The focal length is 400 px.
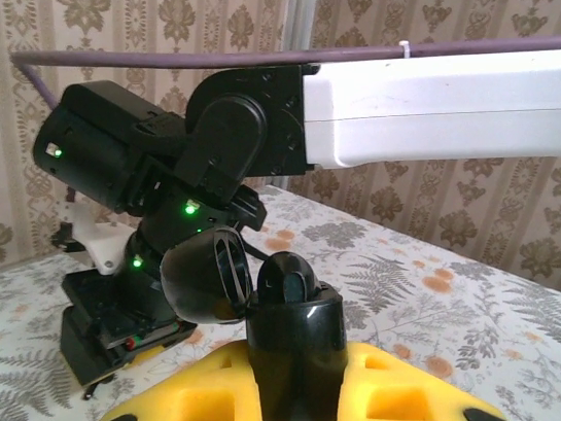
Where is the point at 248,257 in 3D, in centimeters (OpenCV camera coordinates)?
(-4.4, 6.6, 56.2)

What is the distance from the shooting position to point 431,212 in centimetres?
74.4

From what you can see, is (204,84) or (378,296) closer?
(204,84)

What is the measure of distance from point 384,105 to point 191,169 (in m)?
0.11

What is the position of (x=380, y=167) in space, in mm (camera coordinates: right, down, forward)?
(196, -84, 783)

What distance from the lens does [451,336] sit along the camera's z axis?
1.500 feet

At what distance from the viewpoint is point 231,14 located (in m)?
0.67

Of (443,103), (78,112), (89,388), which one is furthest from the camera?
(89,388)

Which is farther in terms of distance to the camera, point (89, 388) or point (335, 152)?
point (89, 388)

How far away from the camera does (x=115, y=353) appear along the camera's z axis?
0.896 ft

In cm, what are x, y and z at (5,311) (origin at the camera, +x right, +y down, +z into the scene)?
(-27.1, 10.0, 39.7)

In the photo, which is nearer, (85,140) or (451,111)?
(451,111)

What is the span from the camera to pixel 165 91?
24.16 inches

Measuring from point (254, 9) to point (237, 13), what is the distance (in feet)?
0.15

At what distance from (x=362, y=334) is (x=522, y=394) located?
16.6 centimetres

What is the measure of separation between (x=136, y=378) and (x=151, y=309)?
0.11 m

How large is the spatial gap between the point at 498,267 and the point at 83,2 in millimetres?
742

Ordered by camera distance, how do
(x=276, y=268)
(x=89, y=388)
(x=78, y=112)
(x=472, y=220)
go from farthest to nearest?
(x=472, y=220), (x=89, y=388), (x=78, y=112), (x=276, y=268)

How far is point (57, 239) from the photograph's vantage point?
1.052 feet

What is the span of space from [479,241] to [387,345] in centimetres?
37.9

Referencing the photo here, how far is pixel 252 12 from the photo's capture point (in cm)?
70.9

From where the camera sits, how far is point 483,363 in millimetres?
420

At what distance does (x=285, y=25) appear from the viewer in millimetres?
791
